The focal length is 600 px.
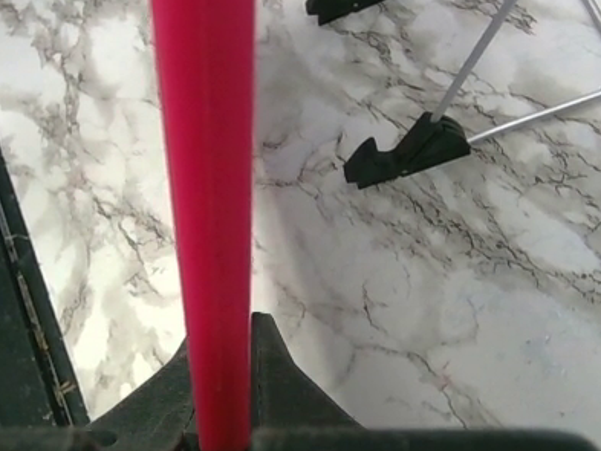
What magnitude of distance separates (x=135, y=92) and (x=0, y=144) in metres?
0.153

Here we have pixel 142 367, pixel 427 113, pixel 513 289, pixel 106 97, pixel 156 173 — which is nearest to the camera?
pixel 513 289

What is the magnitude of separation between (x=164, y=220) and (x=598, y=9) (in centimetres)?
31.4

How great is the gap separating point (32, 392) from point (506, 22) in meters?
0.408

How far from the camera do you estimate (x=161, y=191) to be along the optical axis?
44.9 centimetres

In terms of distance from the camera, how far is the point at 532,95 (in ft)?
1.207

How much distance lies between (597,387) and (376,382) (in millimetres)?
107

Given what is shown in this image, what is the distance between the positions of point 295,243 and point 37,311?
0.707ft

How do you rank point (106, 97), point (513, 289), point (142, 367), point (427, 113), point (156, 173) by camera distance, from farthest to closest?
point (106, 97) → point (156, 173) → point (142, 367) → point (427, 113) → point (513, 289)

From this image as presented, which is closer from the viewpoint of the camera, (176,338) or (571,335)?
(571,335)

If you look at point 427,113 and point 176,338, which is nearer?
point 427,113

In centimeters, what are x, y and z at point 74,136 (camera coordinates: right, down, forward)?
(-19.8, -7.7, 51.6)

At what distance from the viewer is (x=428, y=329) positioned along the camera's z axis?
0.329m

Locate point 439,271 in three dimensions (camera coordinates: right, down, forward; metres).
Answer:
(0.078, 0.026, 0.341)

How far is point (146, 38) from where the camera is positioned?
0.538 meters

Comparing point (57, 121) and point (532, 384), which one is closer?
point (532, 384)

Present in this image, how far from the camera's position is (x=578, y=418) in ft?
0.932

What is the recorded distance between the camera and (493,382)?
305 millimetres

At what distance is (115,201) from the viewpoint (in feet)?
1.520

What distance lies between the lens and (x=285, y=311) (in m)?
0.366

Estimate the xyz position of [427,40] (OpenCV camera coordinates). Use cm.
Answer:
(8.5, -12.5, 41.6)

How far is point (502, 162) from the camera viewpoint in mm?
356
